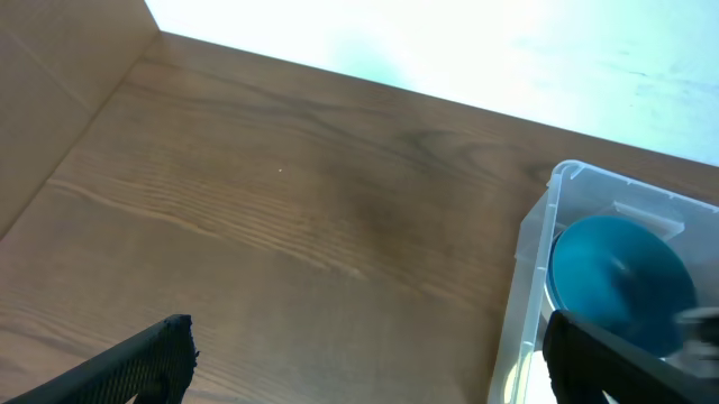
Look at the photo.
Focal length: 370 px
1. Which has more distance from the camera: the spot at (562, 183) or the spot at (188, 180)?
the spot at (188, 180)
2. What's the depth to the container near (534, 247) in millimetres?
approx. 432 millimetres
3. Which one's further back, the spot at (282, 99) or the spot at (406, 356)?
the spot at (282, 99)
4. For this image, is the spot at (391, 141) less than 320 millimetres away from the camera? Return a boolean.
false
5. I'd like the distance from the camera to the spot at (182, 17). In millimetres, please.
approx. 652 millimetres
